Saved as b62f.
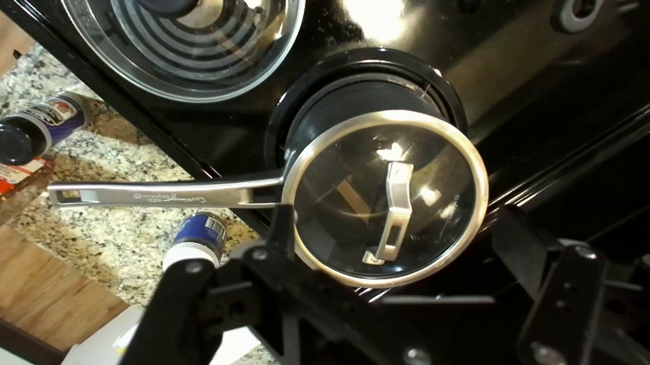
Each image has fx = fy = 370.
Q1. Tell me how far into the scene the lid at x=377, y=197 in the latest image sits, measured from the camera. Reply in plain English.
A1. I'd say 12.6 inches.

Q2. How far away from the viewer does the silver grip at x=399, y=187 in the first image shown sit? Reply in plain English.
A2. That's 11.7 inches.

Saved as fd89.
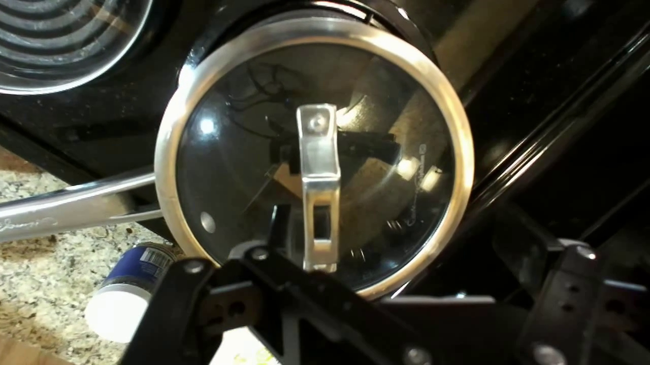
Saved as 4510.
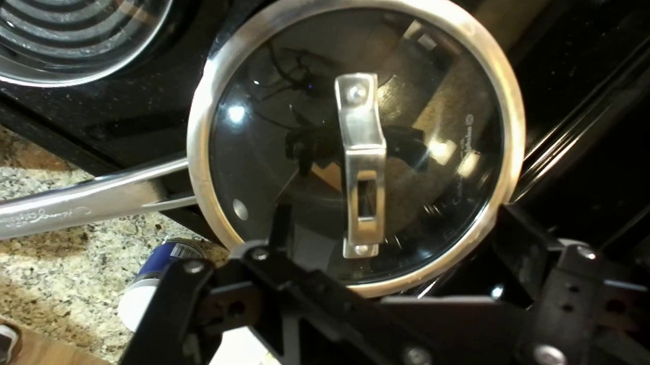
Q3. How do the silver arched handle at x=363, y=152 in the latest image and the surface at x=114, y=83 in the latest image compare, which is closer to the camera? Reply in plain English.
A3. The silver arched handle at x=363, y=152 in the latest image, I think.

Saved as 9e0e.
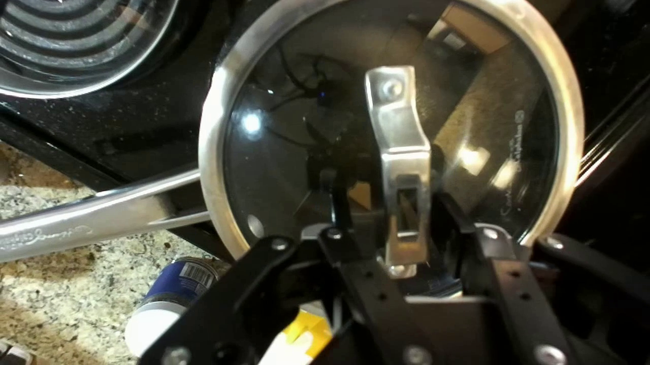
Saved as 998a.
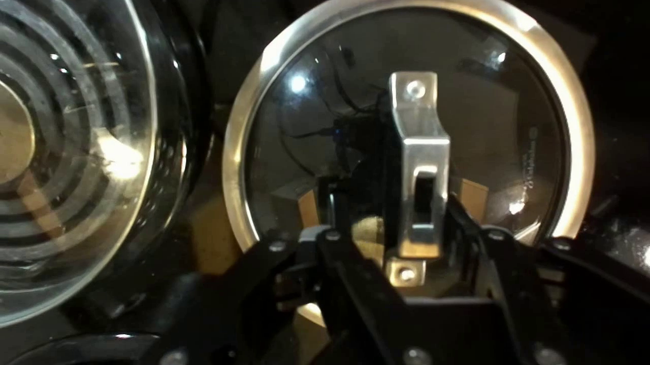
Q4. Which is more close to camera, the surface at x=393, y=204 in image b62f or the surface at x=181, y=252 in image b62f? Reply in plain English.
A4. Closer: the surface at x=393, y=204 in image b62f

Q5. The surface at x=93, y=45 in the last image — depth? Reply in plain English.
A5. 6.5 inches.

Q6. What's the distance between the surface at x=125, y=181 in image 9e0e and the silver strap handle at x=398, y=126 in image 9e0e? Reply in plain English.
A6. ~10.0 inches

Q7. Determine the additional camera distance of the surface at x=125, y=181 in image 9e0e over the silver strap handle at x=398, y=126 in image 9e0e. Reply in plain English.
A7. Approximately 6.3 inches.

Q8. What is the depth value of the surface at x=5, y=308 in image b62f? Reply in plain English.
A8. Roughly 67.8 inches from the viewpoint.

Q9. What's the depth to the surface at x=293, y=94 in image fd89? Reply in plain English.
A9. Roughly 8.0 inches.

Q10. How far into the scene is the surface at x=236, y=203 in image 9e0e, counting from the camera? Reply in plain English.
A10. It's roughly 7.5 inches from the lens.

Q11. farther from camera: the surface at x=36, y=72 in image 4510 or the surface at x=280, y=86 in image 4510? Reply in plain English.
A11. The surface at x=36, y=72 in image 4510 is the more distant one.

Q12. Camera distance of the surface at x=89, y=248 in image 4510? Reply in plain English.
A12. 16.7 inches from the camera.

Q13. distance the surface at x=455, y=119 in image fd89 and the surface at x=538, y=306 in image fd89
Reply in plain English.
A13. Straight line: 5.5 inches.

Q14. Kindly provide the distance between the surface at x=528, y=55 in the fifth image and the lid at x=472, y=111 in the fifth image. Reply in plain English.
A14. I'd say 1.3 inches.

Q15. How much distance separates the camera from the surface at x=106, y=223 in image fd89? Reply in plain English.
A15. Depth: 9.1 inches.

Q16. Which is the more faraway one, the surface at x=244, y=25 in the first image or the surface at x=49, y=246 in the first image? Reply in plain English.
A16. The surface at x=49, y=246 in the first image is further.

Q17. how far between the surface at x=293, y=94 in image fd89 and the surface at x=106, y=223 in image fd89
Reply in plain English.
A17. My estimate is 5.6 inches.

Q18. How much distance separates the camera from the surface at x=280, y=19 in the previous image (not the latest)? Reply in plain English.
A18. 6.0 inches or so.

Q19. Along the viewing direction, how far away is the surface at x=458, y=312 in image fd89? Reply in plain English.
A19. Maybe 3.7 inches.

